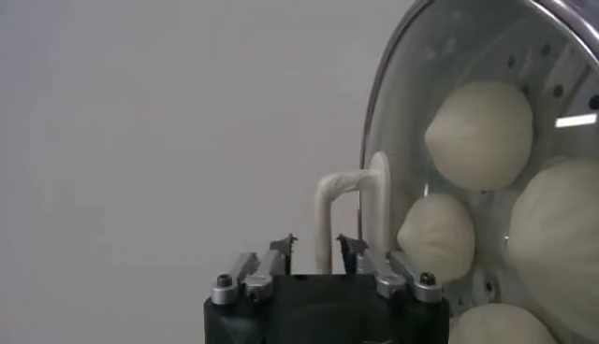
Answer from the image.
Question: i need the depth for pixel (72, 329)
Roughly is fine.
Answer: 48 centimeters

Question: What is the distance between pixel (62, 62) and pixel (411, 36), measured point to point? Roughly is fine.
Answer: 52 centimeters

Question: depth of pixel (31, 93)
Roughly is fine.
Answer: 47 centimeters

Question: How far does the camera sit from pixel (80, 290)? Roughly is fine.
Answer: 48 centimeters

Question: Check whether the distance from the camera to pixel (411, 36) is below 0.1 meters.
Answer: nope

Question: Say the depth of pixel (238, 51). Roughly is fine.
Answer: 49 centimeters

